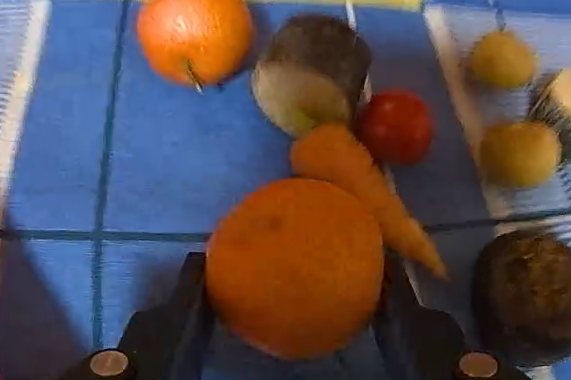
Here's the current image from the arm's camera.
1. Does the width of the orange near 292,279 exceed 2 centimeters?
Yes
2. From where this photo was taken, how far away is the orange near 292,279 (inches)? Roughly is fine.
4 inches
